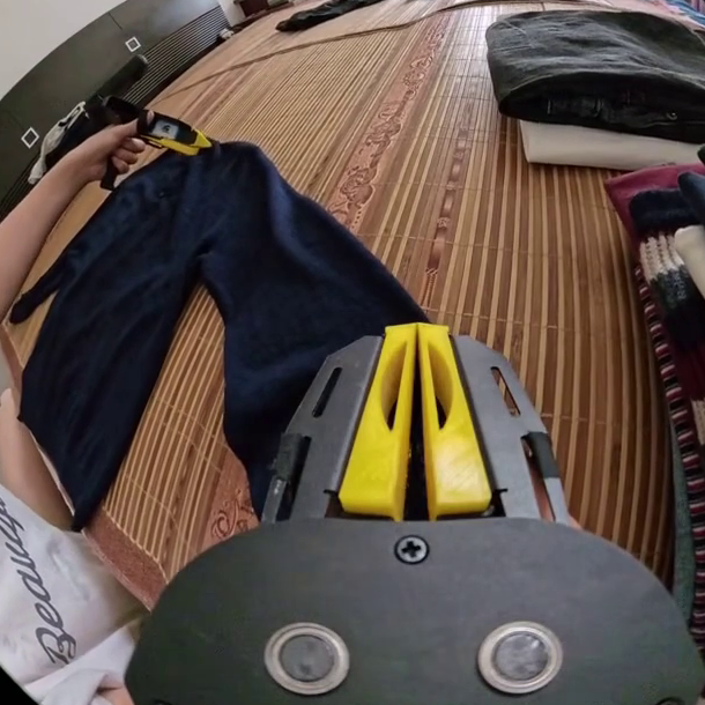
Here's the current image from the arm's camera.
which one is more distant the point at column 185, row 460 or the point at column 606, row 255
the point at column 185, row 460
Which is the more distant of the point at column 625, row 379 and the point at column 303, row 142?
the point at column 303, row 142
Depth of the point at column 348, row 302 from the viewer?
24.5 centimeters
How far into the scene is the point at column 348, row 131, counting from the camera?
39.6 centimeters
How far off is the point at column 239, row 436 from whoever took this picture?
25.3 centimeters
